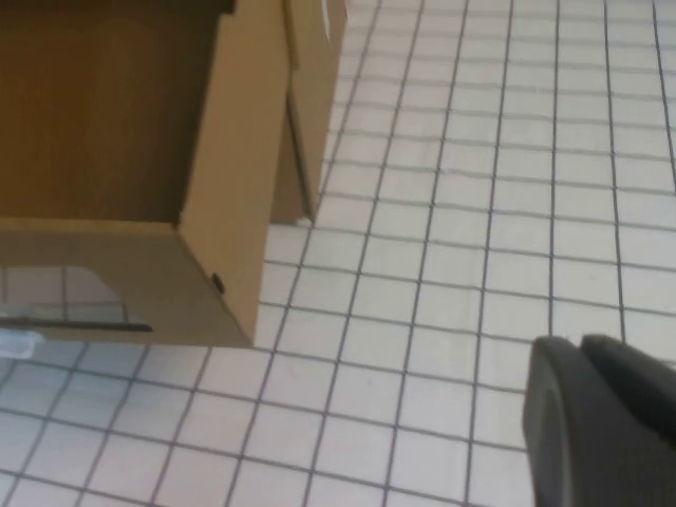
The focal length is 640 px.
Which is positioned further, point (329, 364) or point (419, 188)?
point (419, 188)

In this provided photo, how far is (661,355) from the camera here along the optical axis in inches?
16.95

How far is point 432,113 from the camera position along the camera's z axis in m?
0.601

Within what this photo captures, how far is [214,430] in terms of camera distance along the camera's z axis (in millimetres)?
432

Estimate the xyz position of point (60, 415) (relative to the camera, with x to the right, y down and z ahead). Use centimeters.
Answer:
(-18.9, 10.9, 45.2)

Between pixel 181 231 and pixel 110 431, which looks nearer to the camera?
pixel 181 231

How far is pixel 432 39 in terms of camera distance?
66.7cm

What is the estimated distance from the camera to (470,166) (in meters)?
0.556

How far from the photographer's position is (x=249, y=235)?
326mm

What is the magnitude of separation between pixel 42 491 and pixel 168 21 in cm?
33.3

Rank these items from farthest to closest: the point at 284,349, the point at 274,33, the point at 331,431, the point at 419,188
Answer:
the point at 419,188
the point at 284,349
the point at 331,431
the point at 274,33

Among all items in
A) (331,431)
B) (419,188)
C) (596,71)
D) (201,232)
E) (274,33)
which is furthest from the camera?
(596,71)

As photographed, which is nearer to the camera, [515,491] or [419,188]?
[515,491]

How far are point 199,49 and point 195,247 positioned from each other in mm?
260

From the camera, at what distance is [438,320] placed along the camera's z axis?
1.524ft

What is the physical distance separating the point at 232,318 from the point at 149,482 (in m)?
0.173

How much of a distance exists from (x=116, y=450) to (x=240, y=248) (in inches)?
8.13

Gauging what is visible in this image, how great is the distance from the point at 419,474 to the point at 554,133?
332 millimetres

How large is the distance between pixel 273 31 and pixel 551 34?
399mm

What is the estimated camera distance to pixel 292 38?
1.319 ft

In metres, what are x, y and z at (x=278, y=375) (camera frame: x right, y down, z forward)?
(-0.036, 0.081, 0.451)

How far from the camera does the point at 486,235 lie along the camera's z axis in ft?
1.666

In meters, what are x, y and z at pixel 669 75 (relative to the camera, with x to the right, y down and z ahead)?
(0.316, -0.173, 0.599)
